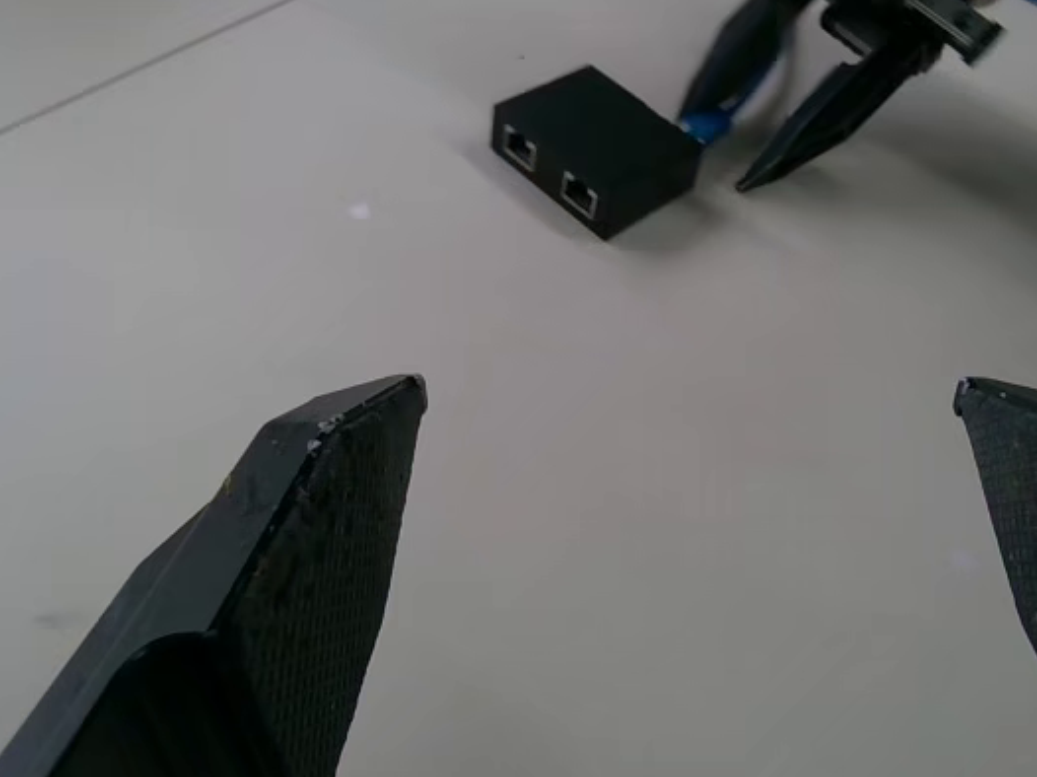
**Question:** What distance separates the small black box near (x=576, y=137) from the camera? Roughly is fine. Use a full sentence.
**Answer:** The distance between the lens and the small black box near (x=576, y=137) is 9 inches.

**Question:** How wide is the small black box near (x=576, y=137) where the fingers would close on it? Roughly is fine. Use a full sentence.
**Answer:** The small black box near (x=576, y=137) is roughly 2 inches across.

